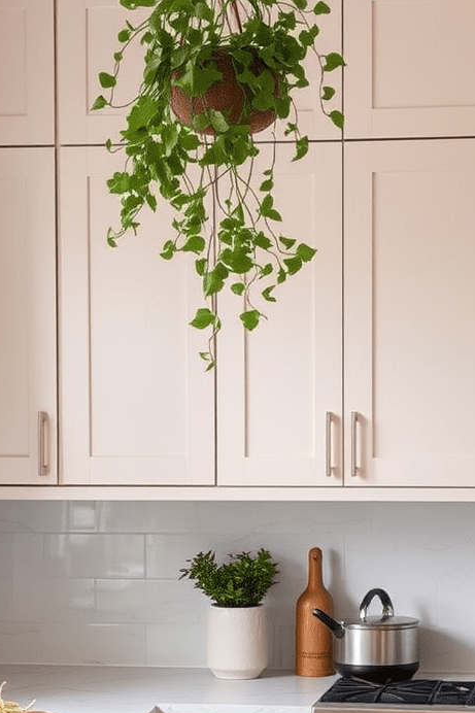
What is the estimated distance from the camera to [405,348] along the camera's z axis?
386cm

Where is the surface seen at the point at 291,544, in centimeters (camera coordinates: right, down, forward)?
(14, 50, 430)

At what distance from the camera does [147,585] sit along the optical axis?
435cm

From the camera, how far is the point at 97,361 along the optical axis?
12.9 ft

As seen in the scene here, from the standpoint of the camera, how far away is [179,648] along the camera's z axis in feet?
14.2

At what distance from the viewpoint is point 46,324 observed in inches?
156

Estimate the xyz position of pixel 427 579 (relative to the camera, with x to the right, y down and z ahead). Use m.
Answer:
(0.50, 0.58, 4.23)

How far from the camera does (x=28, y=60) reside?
3976mm

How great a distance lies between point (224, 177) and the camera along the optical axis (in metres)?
3.91

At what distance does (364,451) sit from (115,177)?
4.63 feet

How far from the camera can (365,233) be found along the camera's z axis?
3.88 m

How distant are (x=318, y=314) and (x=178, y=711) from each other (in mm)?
992

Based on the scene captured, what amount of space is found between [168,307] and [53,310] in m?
0.28

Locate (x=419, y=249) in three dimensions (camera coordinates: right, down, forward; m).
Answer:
(0.43, -0.25, 3.86)

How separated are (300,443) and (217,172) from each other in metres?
0.67

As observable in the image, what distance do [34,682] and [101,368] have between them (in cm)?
83

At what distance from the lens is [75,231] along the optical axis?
396 cm

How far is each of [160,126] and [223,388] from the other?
1434mm
